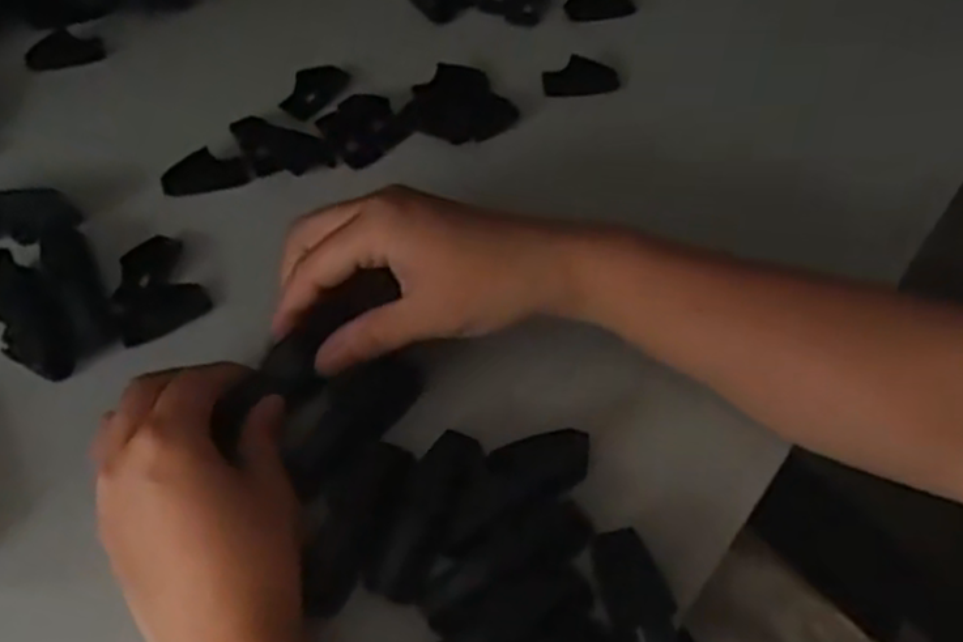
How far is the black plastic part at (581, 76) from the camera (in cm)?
53.6
